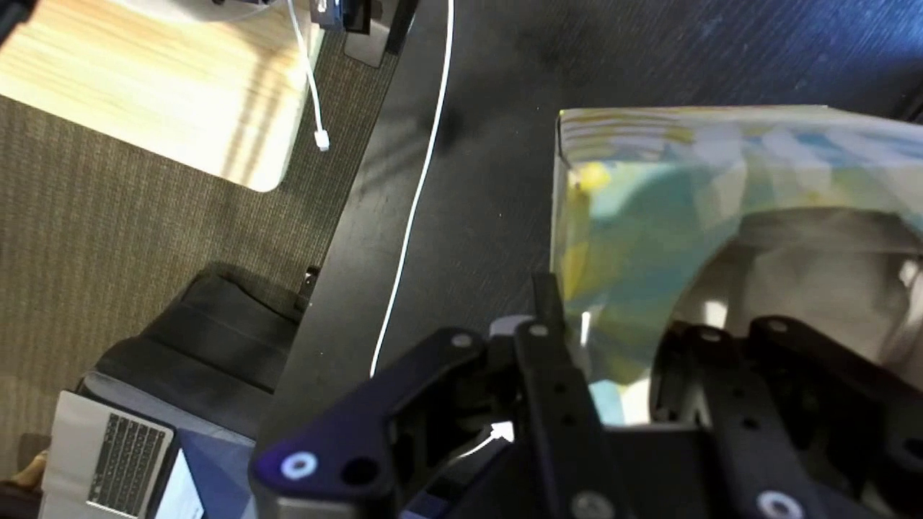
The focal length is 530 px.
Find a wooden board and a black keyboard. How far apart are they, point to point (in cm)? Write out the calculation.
Wooden board: at (190, 89), depth ~ 43.5 cm
Black keyboard: at (133, 442), depth ~ 106.2 cm
Offset across the image ~ 67.1 cm
Depth offset = 106.2 - 43.5 = 62.7 cm
Straight-line distance = sqrt(offset across the image**2 + depth offset**2) = sqrt(67.1**2 + 62.7**2) = 91.8 cm
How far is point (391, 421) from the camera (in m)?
0.10
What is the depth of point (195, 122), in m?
0.45
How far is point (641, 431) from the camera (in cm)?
9.6
